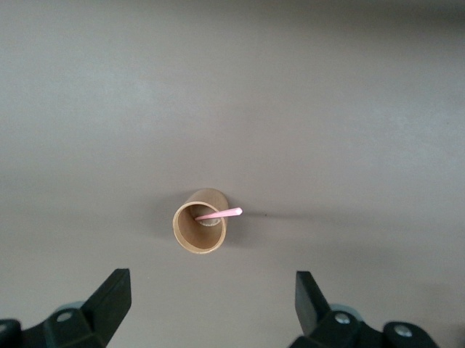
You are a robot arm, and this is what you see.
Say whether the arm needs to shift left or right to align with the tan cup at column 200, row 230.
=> left
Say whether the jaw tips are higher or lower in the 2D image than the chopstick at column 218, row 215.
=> lower
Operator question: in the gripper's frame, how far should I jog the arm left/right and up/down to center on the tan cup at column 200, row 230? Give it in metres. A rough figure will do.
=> 0.05 metres left, 0.08 metres down
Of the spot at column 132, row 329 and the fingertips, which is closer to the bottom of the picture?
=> the spot at column 132, row 329
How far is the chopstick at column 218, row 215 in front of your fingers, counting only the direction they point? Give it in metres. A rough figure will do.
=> about 0.24 metres
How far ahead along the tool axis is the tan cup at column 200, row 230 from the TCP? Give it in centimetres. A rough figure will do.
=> about 34 centimetres
